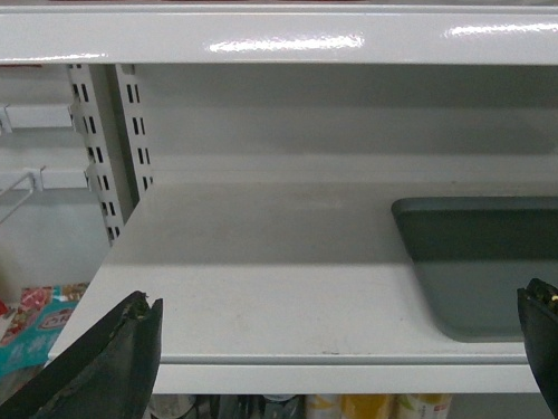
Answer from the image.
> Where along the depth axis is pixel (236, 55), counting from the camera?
27.2cm
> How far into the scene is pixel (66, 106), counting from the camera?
63.1cm
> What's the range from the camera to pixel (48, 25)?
26.8cm
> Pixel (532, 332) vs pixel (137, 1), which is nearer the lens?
pixel (532, 332)
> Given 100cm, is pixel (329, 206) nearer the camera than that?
yep
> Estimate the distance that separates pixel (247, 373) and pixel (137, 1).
30.8cm
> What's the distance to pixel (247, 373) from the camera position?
40.3cm
